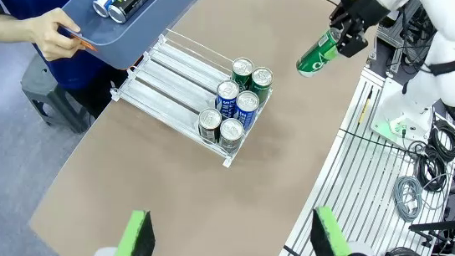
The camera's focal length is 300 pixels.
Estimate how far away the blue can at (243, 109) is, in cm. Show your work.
True size ≈ 4.5 cm
Edge pixels: (236, 107), (255, 113)
Apparent size = √((255 - 236)² + (113 - 107)²) = 20 px
Depth = focal length × true size / apparent size = 300 × 4.5 / 20 = 67.5 cm
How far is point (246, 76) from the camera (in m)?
0.702
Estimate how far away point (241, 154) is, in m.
0.773
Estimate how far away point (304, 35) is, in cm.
93.8
